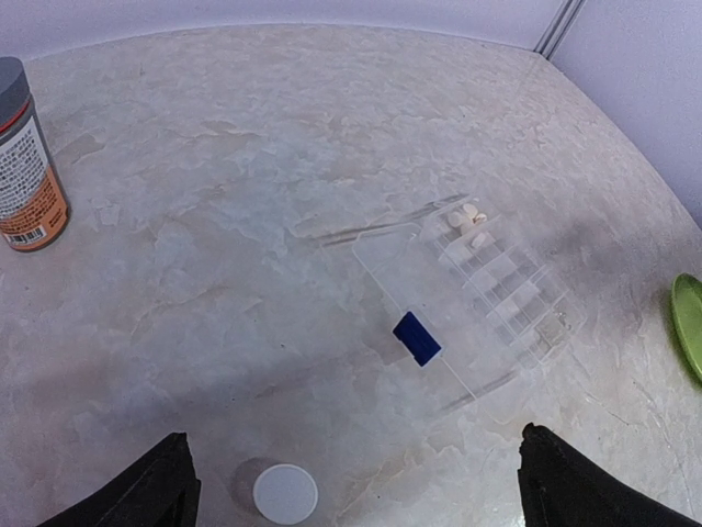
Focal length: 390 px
A vertical line sweeps across the photo from right to left. Which does it reach last, the round white cap at 286,494 or the grey-capped orange-labelled bottle at 35,209? Answer: The grey-capped orange-labelled bottle
Would someone who claims the grey-capped orange-labelled bottle at 35,209 lies left of the image centre be mistaken? Answer: No
When handing tools across in bottom-to-top image order, which of the grey-capped orange-labelled bottle at 35,209 or the round white cap at 286,494 passes over last? Answer: The grey-capped orange-labelled bottle
